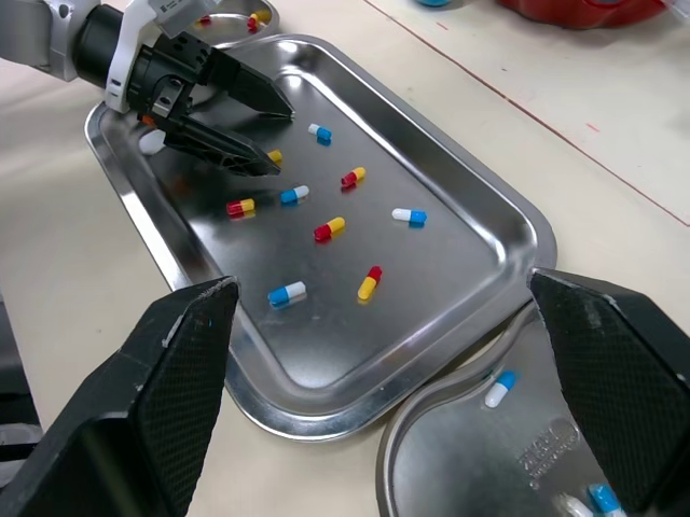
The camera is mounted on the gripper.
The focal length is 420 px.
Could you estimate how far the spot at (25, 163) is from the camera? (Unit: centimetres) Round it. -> 30 centimetres.
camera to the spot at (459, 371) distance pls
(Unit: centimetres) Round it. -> 21 centimetres.
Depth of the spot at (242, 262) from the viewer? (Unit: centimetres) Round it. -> 26 centimetres.
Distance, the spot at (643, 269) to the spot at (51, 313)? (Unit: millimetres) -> 355 millimetres.
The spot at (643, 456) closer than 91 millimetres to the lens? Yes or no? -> Yes.
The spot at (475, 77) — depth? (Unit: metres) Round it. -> 0.37 metres.
